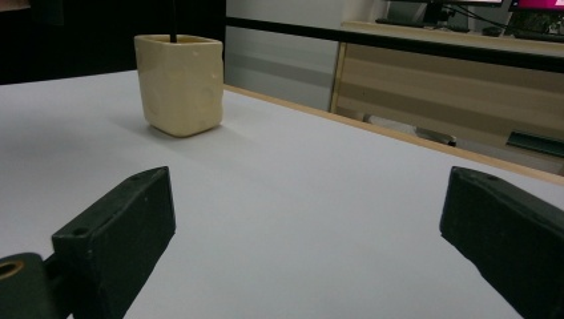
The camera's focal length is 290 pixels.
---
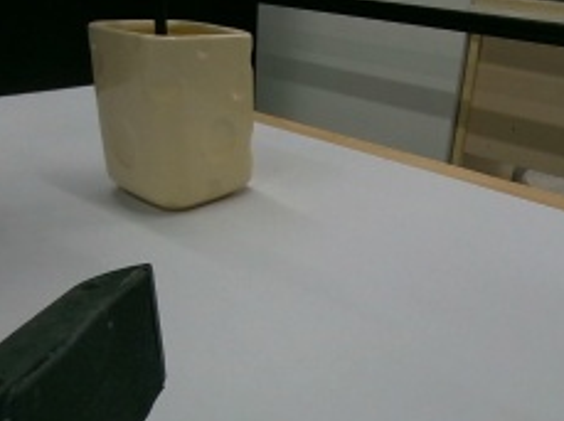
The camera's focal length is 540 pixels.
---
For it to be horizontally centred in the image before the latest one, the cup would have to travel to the right.
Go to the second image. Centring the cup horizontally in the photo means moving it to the right.
